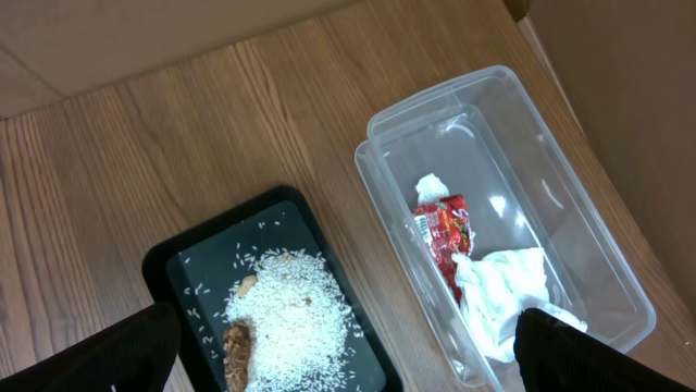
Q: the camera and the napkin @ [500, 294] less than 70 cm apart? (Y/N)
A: Y
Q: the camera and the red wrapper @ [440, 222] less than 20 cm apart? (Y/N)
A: N
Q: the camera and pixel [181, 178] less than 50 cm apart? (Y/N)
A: Y
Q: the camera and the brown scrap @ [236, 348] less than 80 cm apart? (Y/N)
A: Y
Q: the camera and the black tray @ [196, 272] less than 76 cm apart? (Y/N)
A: Y
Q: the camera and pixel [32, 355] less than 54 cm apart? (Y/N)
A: Y
